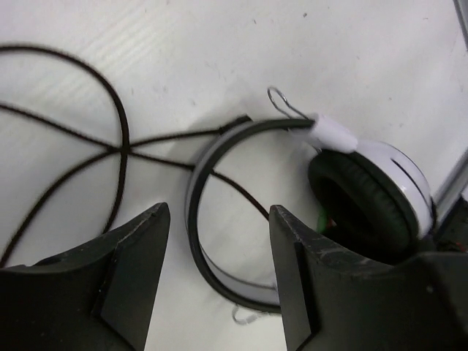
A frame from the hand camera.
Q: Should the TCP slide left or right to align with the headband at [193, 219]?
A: Left.
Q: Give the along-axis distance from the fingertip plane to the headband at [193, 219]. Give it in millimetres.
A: 19 millimetres in the pointing direction.
